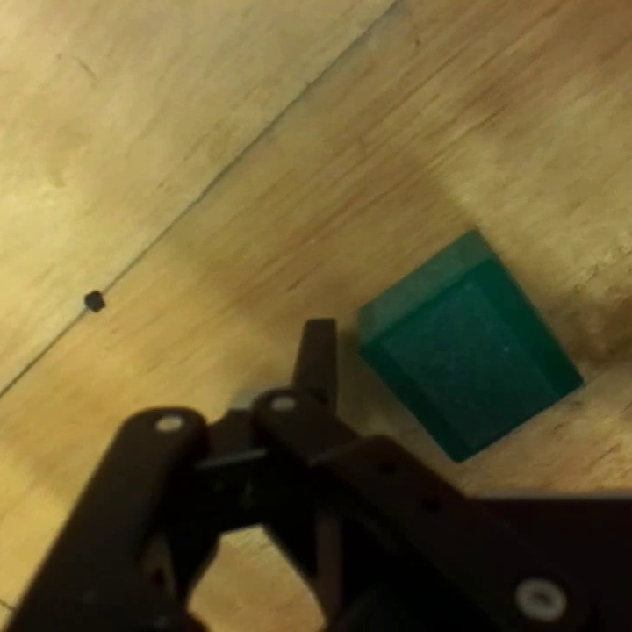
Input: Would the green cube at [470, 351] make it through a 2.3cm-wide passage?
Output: no
